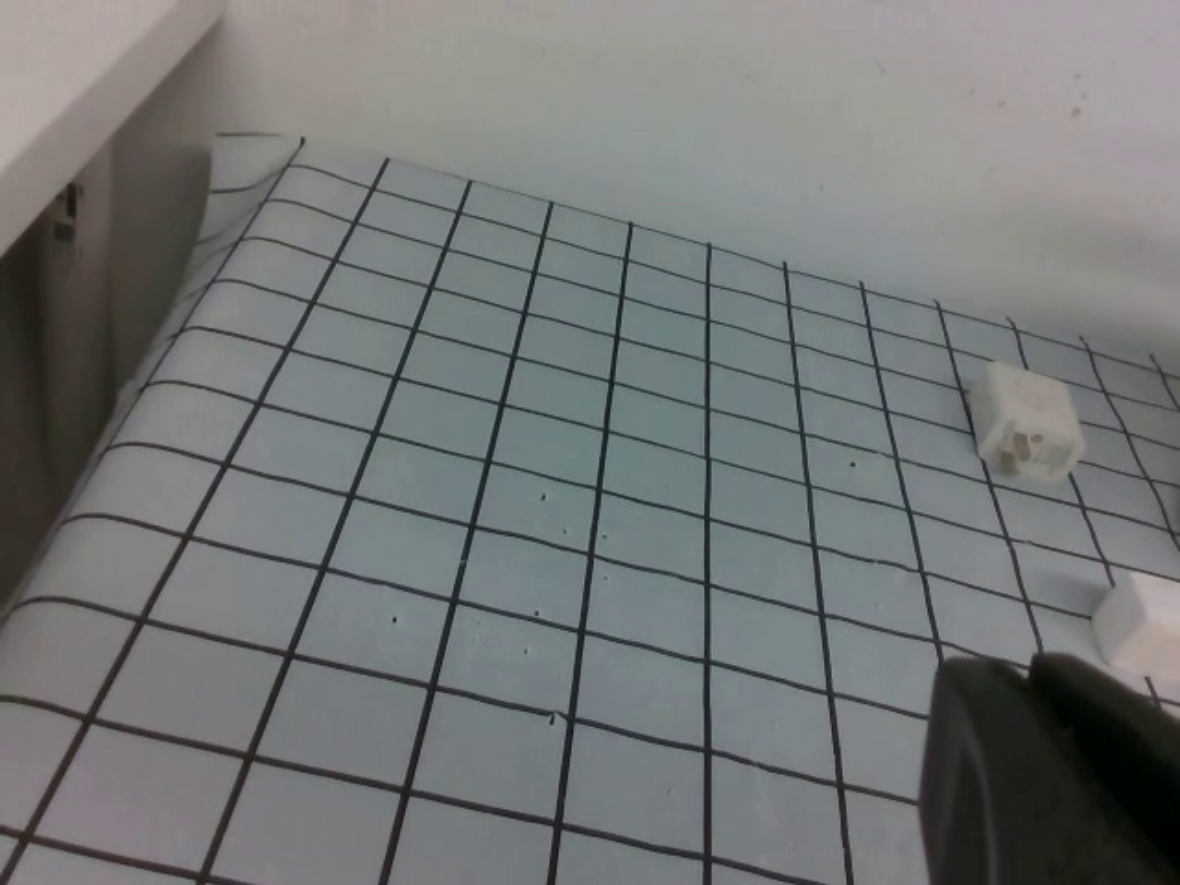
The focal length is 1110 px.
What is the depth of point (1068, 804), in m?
0.080
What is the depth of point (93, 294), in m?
0.720
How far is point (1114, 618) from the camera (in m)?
0.505
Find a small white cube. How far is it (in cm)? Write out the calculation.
Location: (1144, 618)
Edges: (1135, 574), (1135, 673)
Apparent span = 673 - 574 = 99 px
Actual span ~ 4.4 cm
Depth = focal length * actual span / apparent span = 1110 * 4.4 / 99 = 49.3 cm
